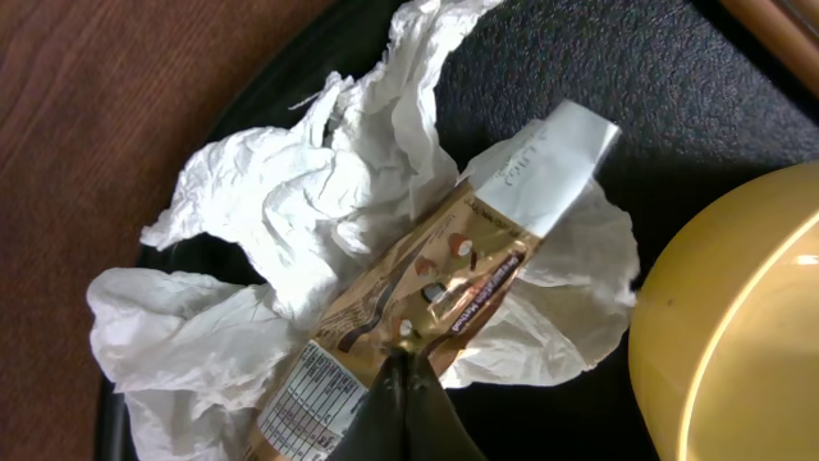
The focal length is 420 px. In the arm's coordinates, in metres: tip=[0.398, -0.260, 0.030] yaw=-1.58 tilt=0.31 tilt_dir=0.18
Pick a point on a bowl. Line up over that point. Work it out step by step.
Bowl: at (755, 334)
Going straight down, the gripper lands at: (415, 322)
Gap right in the image ≈ 0.104 m
Gap up in the image ≈ -0.002 m
Image right, in the arm's axes = (cos(yaw), sin(yaw)) = (cos(-1.58), sin(-1.58)) = (-0.009, -1.000)
Image up, in the arm's axes = (-sin(yaw), cos(yaw)) = (1.000, -0.009)
Move = gap right × image right + gap up × image up = 0.104 × (-0.009, -1.000) + (-0.002) × (1.000, -0.009) = (-0.003, -0.104) m
Target = tip + move = (0.398, -0.260) + (-0.003, -0.104) = (0.395, -0.364) m
Length of the move = √((-0.003)² + (-0.104)²) = 0.104 m
Lined up already (within 0.02 m)? 0.104 ≥ 0.02, so no
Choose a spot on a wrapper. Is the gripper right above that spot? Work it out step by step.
Wrapper: at (422, 288)
Going straight down, the gripper lands at: (415, 322)
Gap right in the image ≈ 0.004 m
Gap up in the image ≈ 0.022 m
Image right, in the arm's axes = (cos(yaw), sin(yaw)) = (cos(-1.58), sin(-1.58)) = (-0.009, -1.000)
Image up, in the arm's axes = (-sin(yaw), cos(yaw)) = (1.000, -0.009)
Move = gap right × image right + gap up × image up = 0.004 × (-0.009, -1.000) + 0.022 × (1.000, -0.009) = (0.022, -0.004) m
Target = tip + move = (0.398, -0.260) + (0.022, -0.004) = (0.420, -0.264) m
Length of the move = √(0.022² + (-0.004)²) = 0.022 m
Lined up (within 0.02 m)? 0.022 ≥ 0.02, so no
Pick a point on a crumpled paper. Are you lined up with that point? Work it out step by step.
Crumpled paper: at (294, 219)
Going straight down, the gripper lands at: (415, 322)
Gap right in the image ≈ -0.026 m
Gap up in the image ≈ 0.036 m
Image right, in the arm's axes = (cos(yaw), sin(yaw)) = (cos(-1.58), sin(-1.58)) = (-0.009, -1.000)
Image up, in the arm's axes = (-sin(yaw), cos(yaw)) = (1.000, -0.009)
Move = gap right × image right + gap up × image up = -0.026 × (-0.009, -1.000) + 0.036 × (1.000, -0.009) = (0.036, 0.026) m
Target = tip + move = (0.398, -0.260) + (0.036, 0.026) = (0.434, -0.234) m
Length of the move = √(0.036² + 0.026²) = 0.044 m
Lined up (within 0.02 m)? 0.044 ≥ 0.02, so no
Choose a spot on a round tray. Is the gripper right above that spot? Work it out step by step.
Round tray: at (717, 128)
Going straight down, the gripper lands at: (415, 322)
Gap right in the image ≈ 0.084 m
Gap up in the image ≈ 0.060 m
Image right, in the arm's axes = (cos(yaw), sin(yaw)) = (cos(-1.58), sin(-1.58)) = (-0.009, -1.000)
Image up, in the arm's axes = (-sin(yaw), cos(yaw)) = (1.000, -0.009)
Move = gap right × image right + gap up × image up = 0.084 × (-0.009, -1.000) + 0.060 × (1.000, -0.009) = (0.059, -0.085) m
Target = tip + move = (0.398, -0.260) + (0.059, -0.085) = (0.457, -0.345) m
Length of the move = √(0.059² + (-0.085)²) = 0.103 m
Lined up (within 0.02 m)? 0.103 ≥ 0.02, so no
